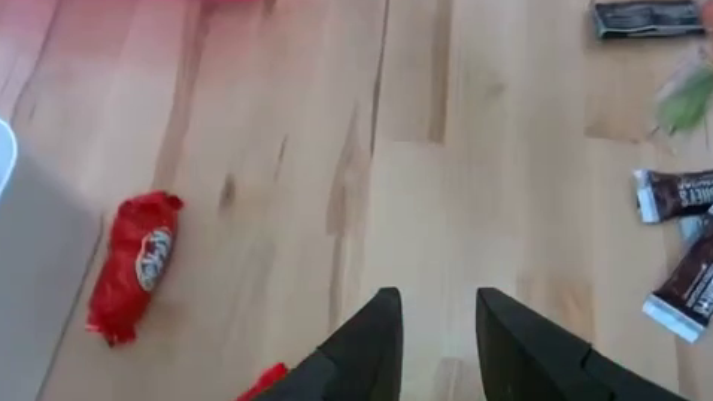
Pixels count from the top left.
Camera-wise, the spot at (x=222, y=61) or the spot at (x=108, y=365), which is closer?

spot at (x=108, y=365)

Is the spot at (x=24, y=251) nearer the camera than the spot at (x=184, y=69), or is it the reverse?

spot at (x=24, y=251)

Work out how far the spot at (x=407, y=385) is from the camera's viewpoint. Use cm.

24.7

Please compute the straight-line distance between the spot at (x=222, y=61) and the spot at (x=184, y=69). Use cm.

2.6

